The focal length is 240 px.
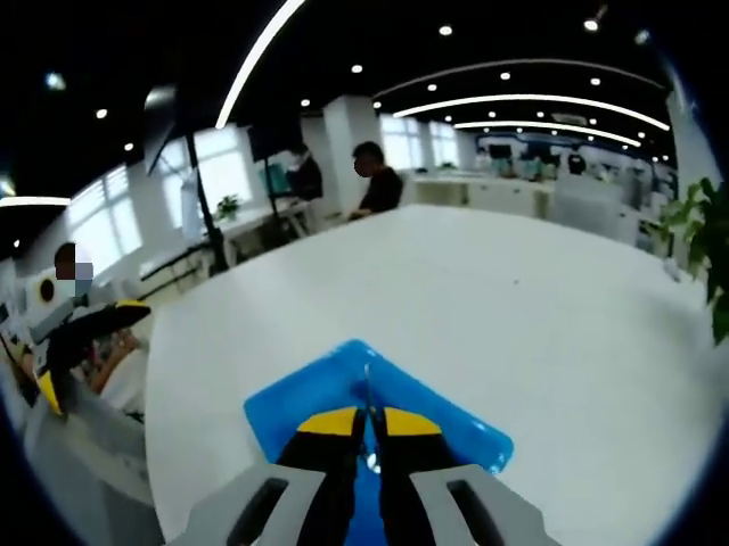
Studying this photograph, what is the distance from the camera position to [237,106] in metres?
2.536

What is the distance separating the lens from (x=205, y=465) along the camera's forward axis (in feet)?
0.488

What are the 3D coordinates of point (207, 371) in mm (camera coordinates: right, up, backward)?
(-227, -115, -275)

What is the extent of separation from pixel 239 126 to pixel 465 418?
15.097 feet

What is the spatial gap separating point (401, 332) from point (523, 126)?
6.085m

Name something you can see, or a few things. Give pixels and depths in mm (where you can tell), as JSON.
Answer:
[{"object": "container", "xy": [308, 397], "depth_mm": 202}, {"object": "tweezers", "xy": [368, 382]}]

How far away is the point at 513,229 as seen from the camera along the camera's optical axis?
0.636m

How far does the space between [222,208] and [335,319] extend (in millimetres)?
2886

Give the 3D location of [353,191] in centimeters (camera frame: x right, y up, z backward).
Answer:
(-22.9, 159.4, -365.7)

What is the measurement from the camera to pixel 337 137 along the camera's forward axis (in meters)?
3.304

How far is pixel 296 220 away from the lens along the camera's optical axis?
88.99 inches

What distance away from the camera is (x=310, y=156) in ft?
7.378

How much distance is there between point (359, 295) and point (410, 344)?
0.152 metres

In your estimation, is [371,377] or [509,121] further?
[509,121]

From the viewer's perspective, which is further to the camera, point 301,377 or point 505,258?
point 505,258

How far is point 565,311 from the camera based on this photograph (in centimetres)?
27.5

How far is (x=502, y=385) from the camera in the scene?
0.204 m

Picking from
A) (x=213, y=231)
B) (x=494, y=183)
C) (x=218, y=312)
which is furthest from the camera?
(x=494, y=183)
